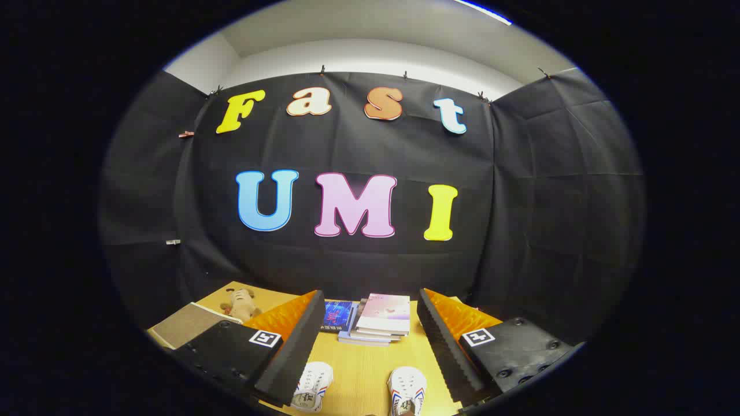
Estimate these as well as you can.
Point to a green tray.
No green tray in view, so I can't say.
Give the pixel coordinates of the small plush toy.
(243, 303)
How far is the spot at pixel (233, 308) from where the picture was taken? In centimeters, please.
47.1 centimetres.
